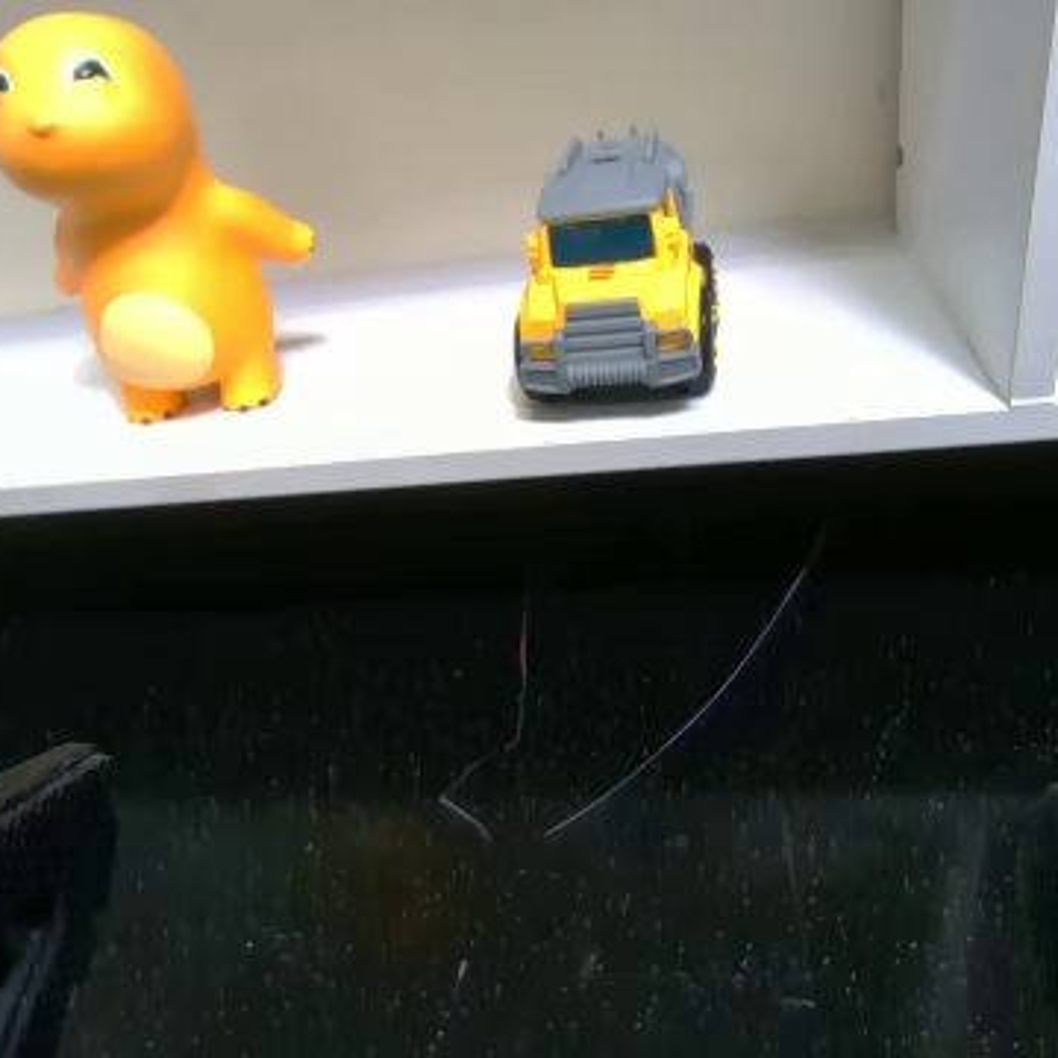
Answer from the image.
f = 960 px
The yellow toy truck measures 5.8 cm across.
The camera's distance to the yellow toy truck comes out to 28.3 cm.
